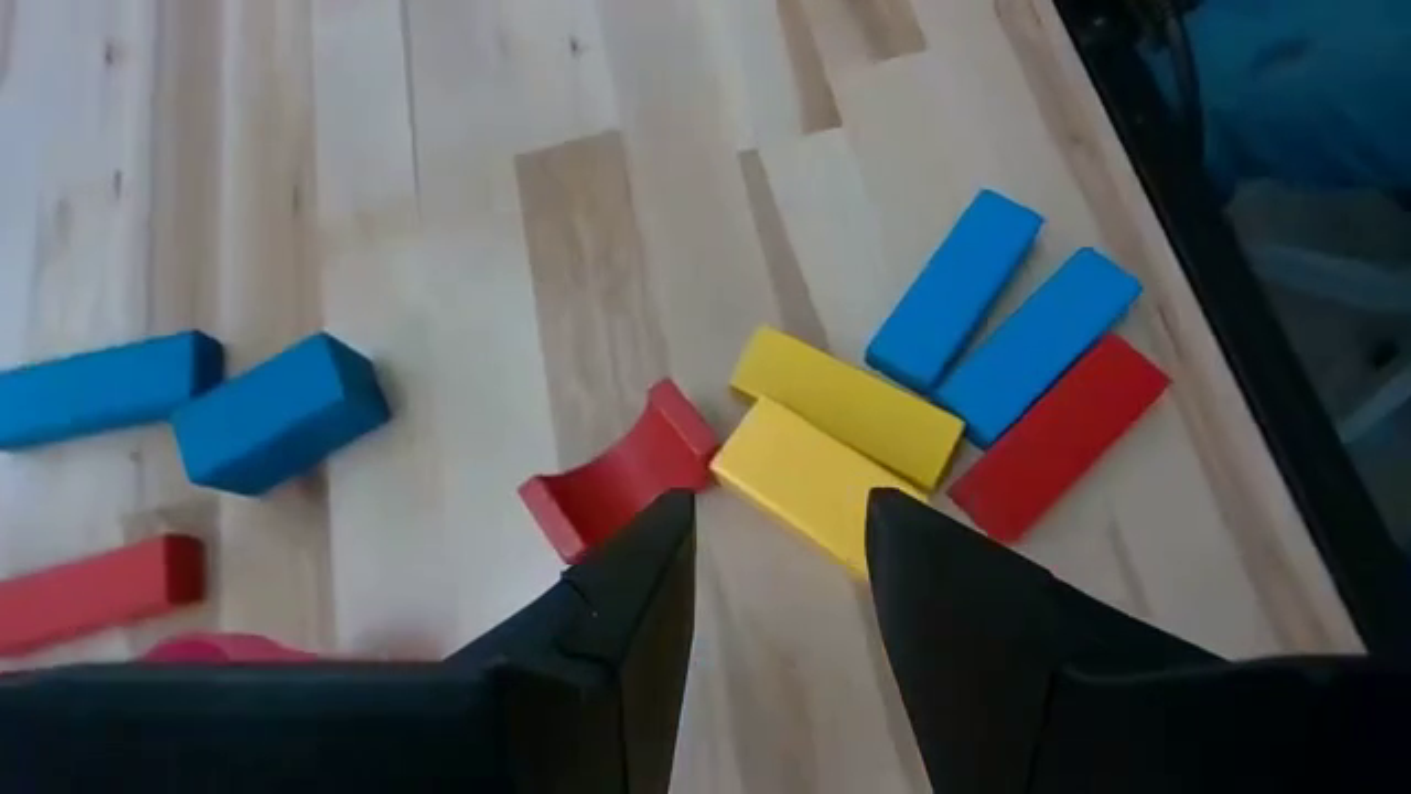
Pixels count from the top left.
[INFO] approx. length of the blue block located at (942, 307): 8 cm.
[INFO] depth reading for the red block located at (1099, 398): 22 cm.
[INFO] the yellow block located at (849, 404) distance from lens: 23 cm.
